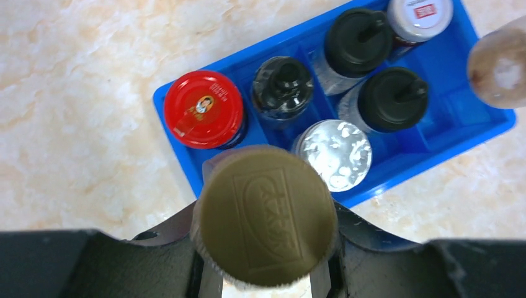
- the red-capped jar grasp width (cm): 6.5
